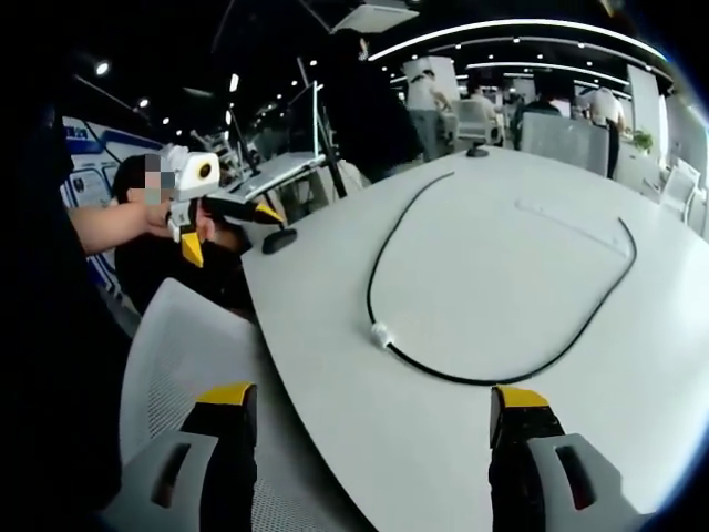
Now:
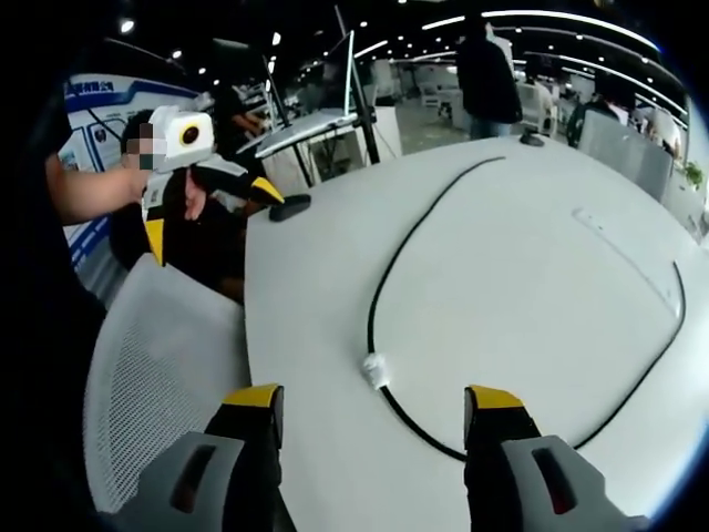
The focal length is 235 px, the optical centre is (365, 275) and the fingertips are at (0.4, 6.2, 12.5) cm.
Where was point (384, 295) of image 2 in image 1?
[375, 286]
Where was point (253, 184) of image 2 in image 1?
[256, 209]
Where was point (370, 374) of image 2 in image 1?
[377, 338]
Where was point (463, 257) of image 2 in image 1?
[430, 250]
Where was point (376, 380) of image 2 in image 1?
[382, 341]
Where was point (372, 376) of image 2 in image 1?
[379, 339]
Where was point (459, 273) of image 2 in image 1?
[429, 261]
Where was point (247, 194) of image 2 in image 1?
[252, 217]
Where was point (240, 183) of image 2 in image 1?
[245, 209]
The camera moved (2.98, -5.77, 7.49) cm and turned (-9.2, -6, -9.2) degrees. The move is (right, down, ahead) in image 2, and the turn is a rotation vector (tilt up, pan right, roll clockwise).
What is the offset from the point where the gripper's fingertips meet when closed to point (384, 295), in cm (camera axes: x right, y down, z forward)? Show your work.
Same point in image 1: (375, 286)
Lens distortion: small
Without the rotation = (375, 286) rotated by (9.2, 6, 9.2) degrees = (401, 252)
Disparity in y = 252 - 295 = -43 px
Pixels from centre = 252 - 275 = -23 px
Depth = (focal length * move down - pixels from centre * move ahead) / disparity = (235 * (-5.77) - (-23) * 7.49) / (-43) = (-1355.95 - (-172.27)) / (-43) = -1183.68 / (-43) = 27.5 cm
Right of the camera = (x - centre x) * depth / focal length = (384 - 365) * 27.5 / 235 = 2.2 cm
Down from the camera = (y - centre y) * depth / focal length = (295 - 275) * 27.5 / 235 = 2.3 cm
Offset = (right, down, depth) - fingertips = (2.2, 2.3, 27.5) - (0.4, 6.2, 12.5) = (1.8, -3.9, 15.0) cm
Between the fingers? no
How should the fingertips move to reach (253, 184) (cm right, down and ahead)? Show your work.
Same point in image 1: (256, 209)
Lens distortion: too large to triangulate
Depth by eye: about 24.1 cm
Right of the camera: about -13.4 cm
Down from the camera: about -10.8 cm
Offset = (right, down, depth) - fingertips = (-13.4, -10.8, 24.1) - (0.4, 6.2, 12.5) = (-13.8, -17.0, 11.6) cm
Between the fingers? no
